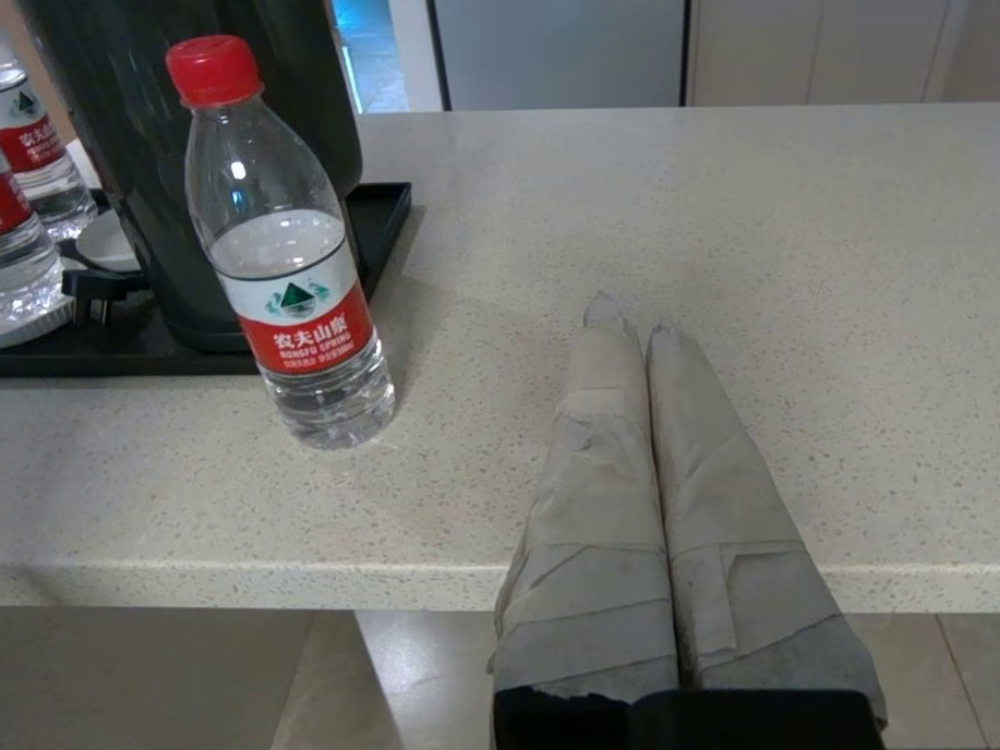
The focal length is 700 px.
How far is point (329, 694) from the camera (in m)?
1.14
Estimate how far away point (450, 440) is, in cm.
38.8
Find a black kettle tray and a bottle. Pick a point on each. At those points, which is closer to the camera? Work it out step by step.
Black kettle tray: pixel (125, 347), depth ~ 46.2 cm
Bottle: pixel (261, 197), depth ~ 29.3 cm
Depths: 29.3 < 46.2
Answer: bottle
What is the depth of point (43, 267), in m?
0.47
